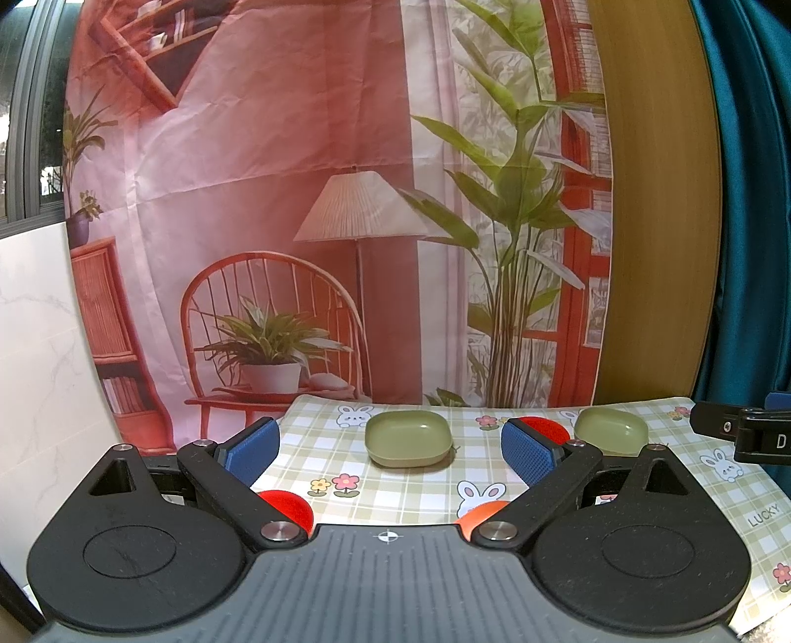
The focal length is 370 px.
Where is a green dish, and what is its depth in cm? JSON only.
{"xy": [399, 438], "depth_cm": 64.2}
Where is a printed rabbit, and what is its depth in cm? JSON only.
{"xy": [470, 498], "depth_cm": 49.4}
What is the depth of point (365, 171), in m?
0.601
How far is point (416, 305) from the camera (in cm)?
70.6
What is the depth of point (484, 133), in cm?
56.8
